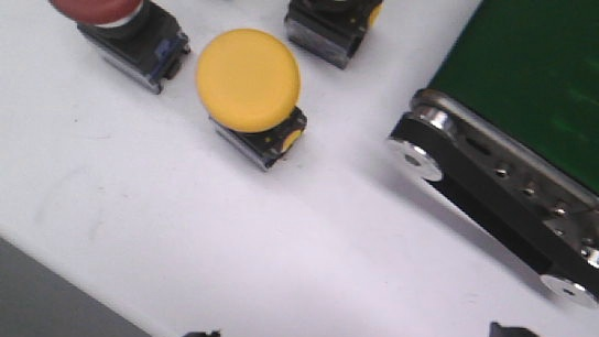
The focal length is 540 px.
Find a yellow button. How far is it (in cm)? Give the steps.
Location: (248, 82)
Endpoints: (224, 33), (272, 127)
Size in pixels = √((272 - 224)² + (127 - 33)²) = 106 px
Real size ≈ 3.9 cm
Depth = focal length × real size / size in pixels = 540 × 3.9 / 106 = 19.9 cm
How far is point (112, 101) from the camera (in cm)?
26.7
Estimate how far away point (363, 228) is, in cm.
27.5
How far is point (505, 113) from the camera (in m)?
0.214
